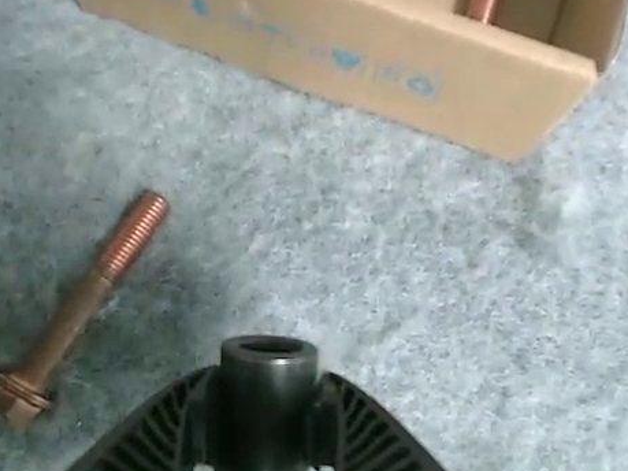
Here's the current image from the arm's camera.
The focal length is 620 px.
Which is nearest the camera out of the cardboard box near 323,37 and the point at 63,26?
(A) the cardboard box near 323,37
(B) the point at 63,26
(A) the cardboard box near 323,37
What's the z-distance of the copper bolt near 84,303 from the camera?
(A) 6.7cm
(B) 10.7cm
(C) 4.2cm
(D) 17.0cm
(D) 17.0cm
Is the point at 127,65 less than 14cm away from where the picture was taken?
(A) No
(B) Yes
(A) No
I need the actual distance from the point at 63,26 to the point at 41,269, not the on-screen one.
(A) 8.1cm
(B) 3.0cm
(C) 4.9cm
(A) 8.1cm
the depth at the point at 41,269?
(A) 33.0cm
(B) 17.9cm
(B) 17.9cm
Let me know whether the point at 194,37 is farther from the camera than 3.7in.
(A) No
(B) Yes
(B) Yes
